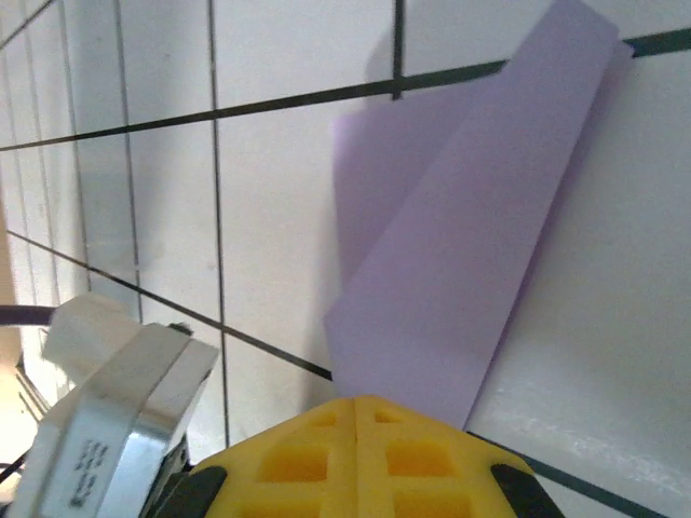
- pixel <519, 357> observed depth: 4 inches
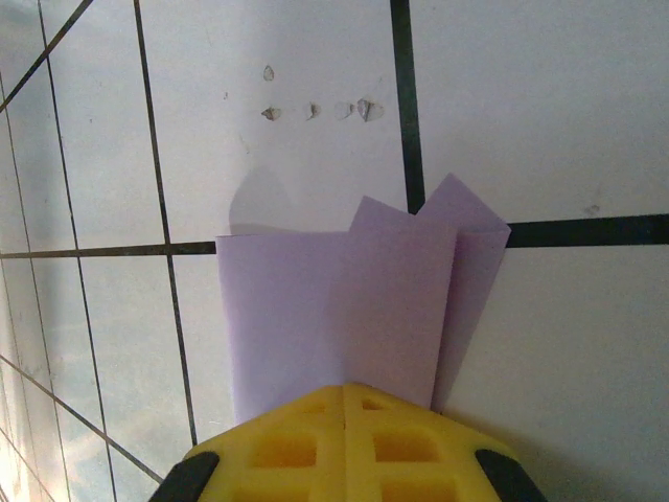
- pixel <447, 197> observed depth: 3 inches
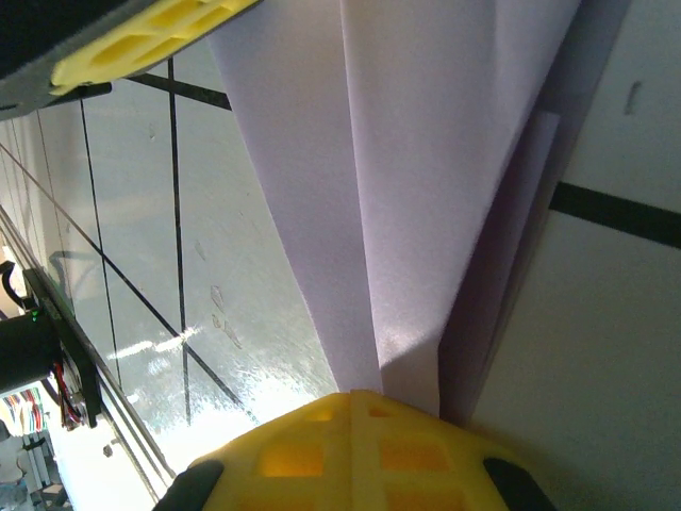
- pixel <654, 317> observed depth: 2 inches
